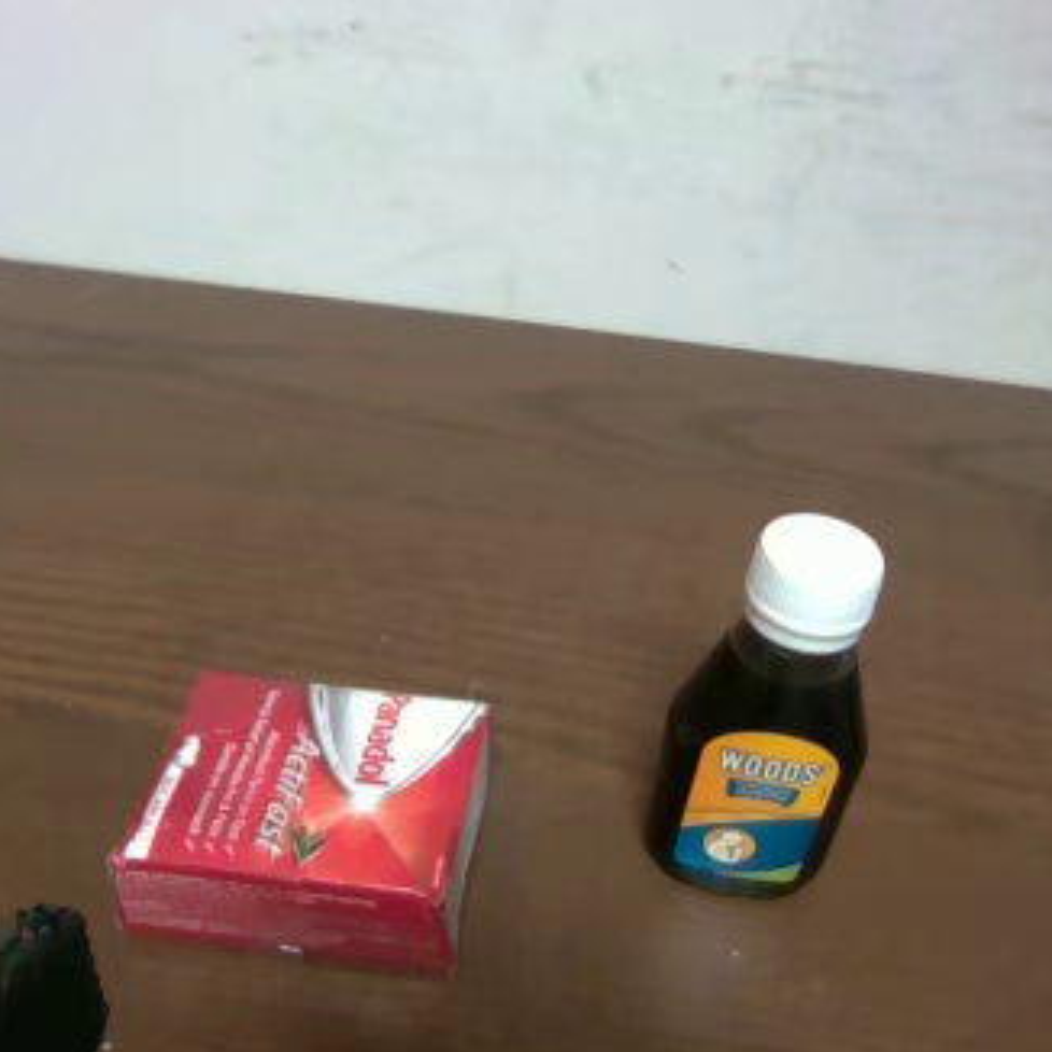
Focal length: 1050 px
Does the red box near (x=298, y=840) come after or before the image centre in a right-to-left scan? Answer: after
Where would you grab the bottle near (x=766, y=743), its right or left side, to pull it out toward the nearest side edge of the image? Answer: right
